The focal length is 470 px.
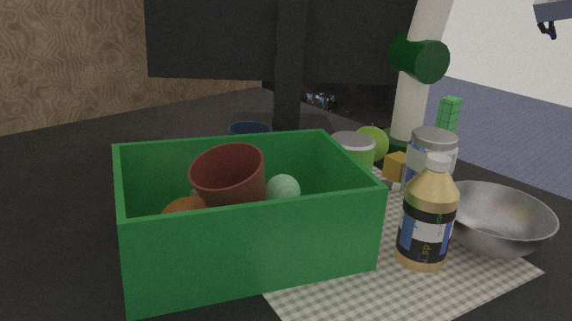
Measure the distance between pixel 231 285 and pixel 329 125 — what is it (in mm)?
590

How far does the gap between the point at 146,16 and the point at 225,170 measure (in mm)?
469

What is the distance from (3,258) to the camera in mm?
595

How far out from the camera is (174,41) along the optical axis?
934mm

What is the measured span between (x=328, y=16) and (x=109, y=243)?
1.964ft

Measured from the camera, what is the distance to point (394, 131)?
93.5 cm

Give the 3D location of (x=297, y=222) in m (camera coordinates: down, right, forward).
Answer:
(0.070, 0.014, 0.530)

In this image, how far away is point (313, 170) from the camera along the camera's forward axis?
0.74m

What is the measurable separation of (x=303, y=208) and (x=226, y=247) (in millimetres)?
93

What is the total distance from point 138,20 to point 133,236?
2.290ft

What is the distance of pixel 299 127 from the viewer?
1032 mm

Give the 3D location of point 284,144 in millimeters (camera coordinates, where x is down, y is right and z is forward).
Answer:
(-24, -1, 703)

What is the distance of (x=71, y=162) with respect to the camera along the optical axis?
0.84 m

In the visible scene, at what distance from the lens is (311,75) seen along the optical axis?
0.99 m

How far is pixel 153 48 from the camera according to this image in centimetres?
93.5

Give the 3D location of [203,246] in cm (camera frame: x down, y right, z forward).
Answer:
(9.0, -8.6, 50.0)

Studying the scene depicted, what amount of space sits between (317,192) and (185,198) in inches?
9.14

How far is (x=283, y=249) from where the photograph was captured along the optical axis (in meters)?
0.54
